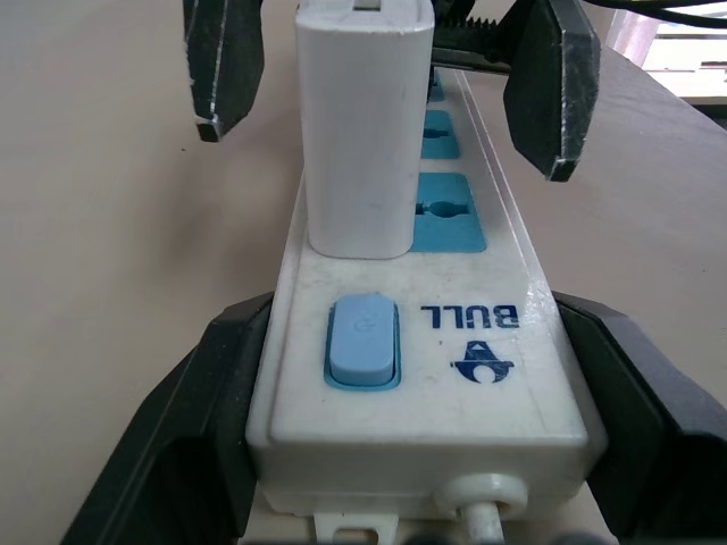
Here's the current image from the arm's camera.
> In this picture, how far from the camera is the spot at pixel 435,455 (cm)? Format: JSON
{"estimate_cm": 7.1}
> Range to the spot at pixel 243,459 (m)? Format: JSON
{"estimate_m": 0.070}
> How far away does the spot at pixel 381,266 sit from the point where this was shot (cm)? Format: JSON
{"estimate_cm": 9.8}
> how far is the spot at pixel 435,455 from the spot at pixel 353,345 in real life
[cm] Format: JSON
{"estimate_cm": 2.2}
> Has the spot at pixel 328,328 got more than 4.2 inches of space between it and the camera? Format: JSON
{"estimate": false}
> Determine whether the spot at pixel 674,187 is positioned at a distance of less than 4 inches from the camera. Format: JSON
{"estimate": false}
